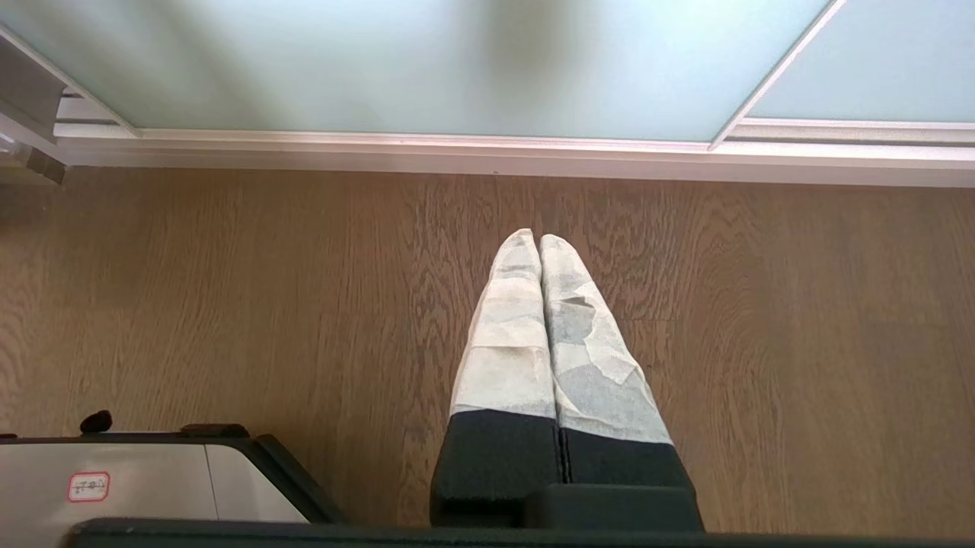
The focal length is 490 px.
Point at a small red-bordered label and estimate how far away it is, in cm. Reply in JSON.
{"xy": [88, 487], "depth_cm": 41.6}
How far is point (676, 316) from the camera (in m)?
0.733
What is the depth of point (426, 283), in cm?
74.0
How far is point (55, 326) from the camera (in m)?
0.713
